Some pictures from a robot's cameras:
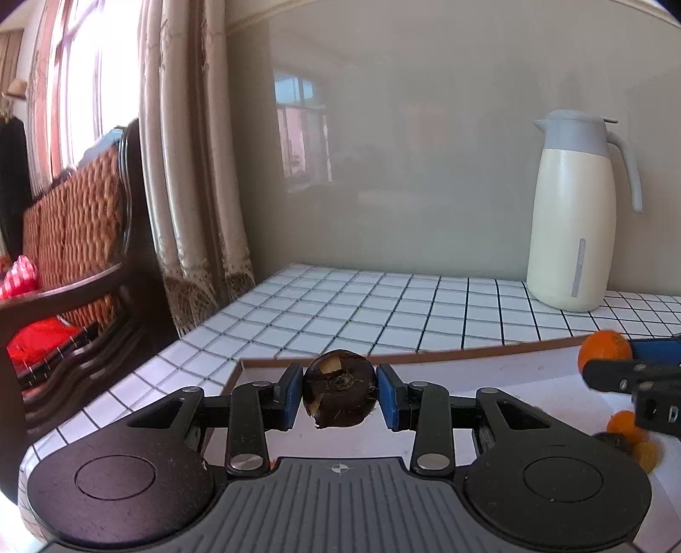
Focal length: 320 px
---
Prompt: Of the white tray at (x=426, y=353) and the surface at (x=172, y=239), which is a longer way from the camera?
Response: The surface at (x=172, y=239).

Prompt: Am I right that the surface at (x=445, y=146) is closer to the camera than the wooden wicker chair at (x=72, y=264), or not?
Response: Yes.

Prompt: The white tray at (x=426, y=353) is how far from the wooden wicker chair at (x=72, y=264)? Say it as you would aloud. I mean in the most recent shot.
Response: One hundred three centimetres.

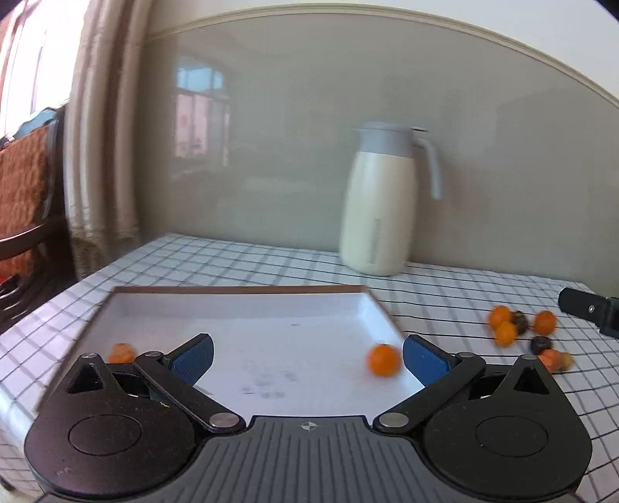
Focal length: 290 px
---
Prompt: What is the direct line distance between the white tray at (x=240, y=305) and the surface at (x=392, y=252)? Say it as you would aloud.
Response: Twenty-nine centimetres.

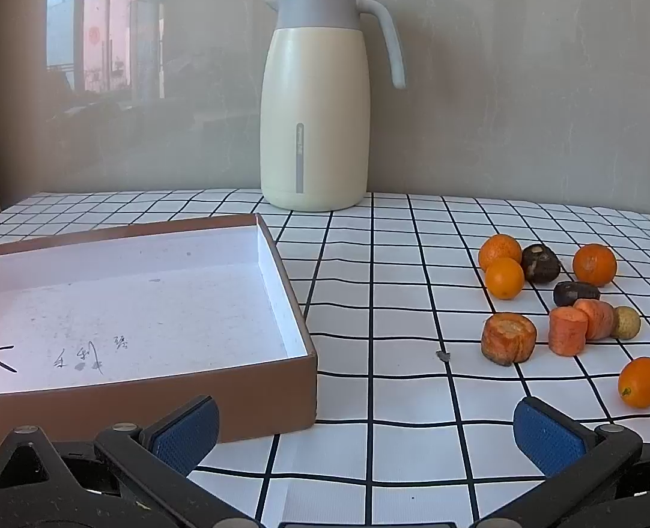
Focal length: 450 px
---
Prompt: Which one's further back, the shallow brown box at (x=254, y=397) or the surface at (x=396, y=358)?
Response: The surface at (x=396, y=358).

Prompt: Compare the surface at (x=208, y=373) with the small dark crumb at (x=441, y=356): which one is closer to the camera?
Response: The surface at (x=208, y=373).

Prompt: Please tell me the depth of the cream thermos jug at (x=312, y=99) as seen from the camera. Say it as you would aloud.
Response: Forty-seven centimetres.

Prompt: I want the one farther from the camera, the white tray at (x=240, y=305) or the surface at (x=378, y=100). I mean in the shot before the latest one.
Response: The surface at (x=378, y=100).

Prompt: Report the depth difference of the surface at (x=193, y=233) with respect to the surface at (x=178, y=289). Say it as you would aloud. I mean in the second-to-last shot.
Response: Thirty-four centimetres.

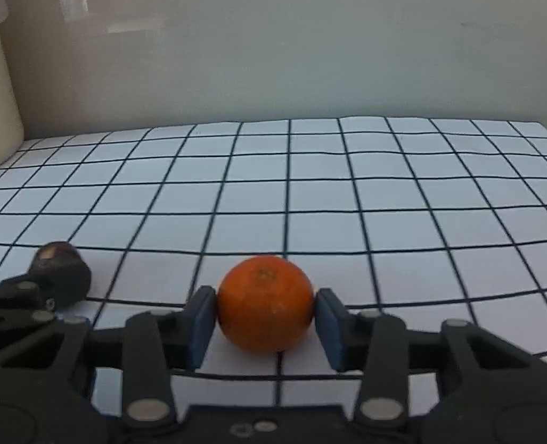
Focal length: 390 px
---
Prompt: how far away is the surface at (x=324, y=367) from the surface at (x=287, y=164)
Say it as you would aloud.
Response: Eighteen centimetres.

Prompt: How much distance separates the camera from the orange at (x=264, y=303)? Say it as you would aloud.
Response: Thirteen centimetres.

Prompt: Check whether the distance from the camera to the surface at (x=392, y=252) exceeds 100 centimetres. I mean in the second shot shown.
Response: No.

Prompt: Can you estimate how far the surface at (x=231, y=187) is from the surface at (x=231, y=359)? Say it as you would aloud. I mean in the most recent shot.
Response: Fifteen centimetres.

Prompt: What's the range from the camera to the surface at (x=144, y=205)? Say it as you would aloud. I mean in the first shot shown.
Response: Sixty centimetres.

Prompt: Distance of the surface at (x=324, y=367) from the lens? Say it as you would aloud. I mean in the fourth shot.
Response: Sixteen centimetres.

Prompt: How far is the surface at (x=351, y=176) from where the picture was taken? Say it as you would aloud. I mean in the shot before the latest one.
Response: Fifty-three centimetres.

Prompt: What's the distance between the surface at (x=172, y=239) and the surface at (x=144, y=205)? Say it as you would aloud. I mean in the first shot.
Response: Fifteen centimetres.

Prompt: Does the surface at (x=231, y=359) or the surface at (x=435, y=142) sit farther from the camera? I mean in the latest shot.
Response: The surface at (x=435, y=142).

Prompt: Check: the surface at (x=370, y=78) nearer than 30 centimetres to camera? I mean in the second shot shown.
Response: No.

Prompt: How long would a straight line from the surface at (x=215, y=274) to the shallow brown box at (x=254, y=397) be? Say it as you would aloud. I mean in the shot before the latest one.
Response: Nineteen centimetres.

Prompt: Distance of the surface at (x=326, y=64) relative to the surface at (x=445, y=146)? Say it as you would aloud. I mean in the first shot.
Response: Twenty-six centimetres.

